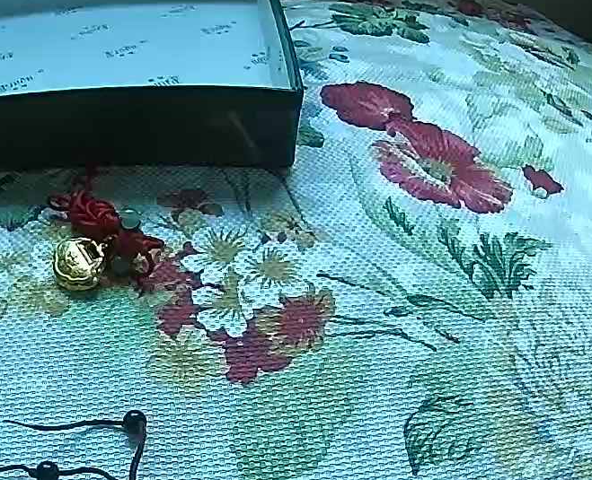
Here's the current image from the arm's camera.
Estimate the distance between the camera and the spot at pixel (400, 30). In cm, please. Round it. Return JSON. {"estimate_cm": 35}
Give me the range from the camera to the spot at pixel (198, 110). In cm, please. Round it. Return JSON. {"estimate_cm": 19}
Which is at less depth: the spot at pixel (471, 290) or the spot at pixel (505, 410)? Return JSON. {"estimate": "spot at pixel (505, 410)"}
Please tell me whether the spot at pixel (460, 106) or the spot at pixel (269, 307) is farther from the camera. Return JSON. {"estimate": "spot at pixel (460, 106)"}
How far does the spot at pixel (460, 106) sit from the spot at pixel (505, 410)? In cm, please. Round it. Return JSON. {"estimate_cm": 18}
